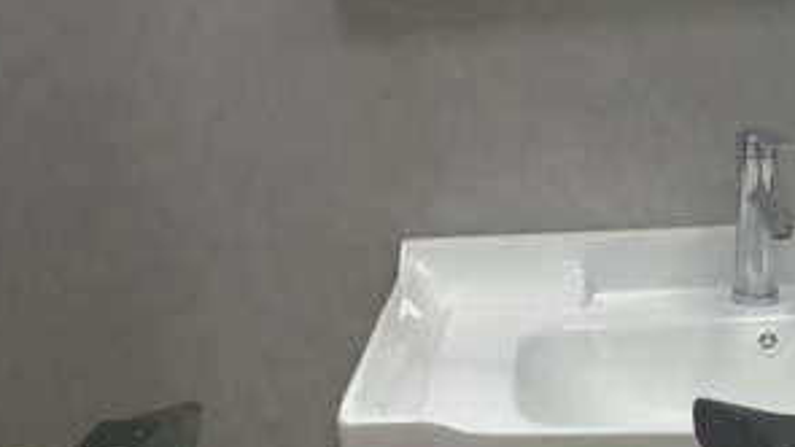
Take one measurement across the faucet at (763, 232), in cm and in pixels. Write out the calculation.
Physical size ~ 18.5 cm
Opposite edges: (761, 303), (767, 130)
Apparent size = sqrt((767 - 761)**2 + (303 - 130)**2) = 173 px
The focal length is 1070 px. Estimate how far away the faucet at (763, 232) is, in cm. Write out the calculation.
Distance = focal length * physical size / apparent size = 1070 * 18.5 / 173 = 114.4 cm
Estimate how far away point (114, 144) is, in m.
1.223
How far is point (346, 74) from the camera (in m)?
1.179
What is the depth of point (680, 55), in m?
1.147
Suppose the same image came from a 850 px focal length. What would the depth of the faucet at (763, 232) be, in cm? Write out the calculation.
Distance = focal length * physical size / apparent size = 850 * 18.5 / 173 = 90.9 cm
